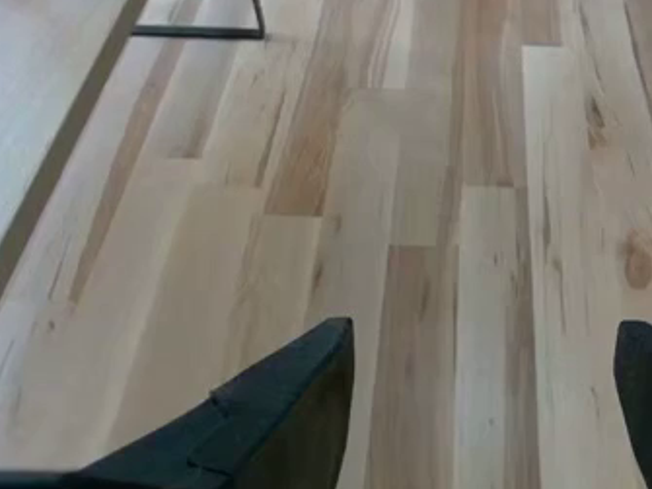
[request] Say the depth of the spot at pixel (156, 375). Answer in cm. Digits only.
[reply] 36.3
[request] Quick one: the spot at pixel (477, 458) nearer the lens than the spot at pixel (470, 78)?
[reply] yes
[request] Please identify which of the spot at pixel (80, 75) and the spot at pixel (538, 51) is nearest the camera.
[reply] spot at pixel (80, 75)
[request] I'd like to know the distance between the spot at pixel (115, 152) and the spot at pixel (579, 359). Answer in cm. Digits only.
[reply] 33.5
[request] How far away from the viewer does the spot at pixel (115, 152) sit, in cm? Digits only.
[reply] 46.4
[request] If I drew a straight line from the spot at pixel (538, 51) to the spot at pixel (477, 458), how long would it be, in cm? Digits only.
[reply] 31.6
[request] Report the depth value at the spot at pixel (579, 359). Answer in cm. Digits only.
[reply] 33.0
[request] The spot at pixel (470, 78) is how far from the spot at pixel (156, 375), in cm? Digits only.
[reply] 29.4
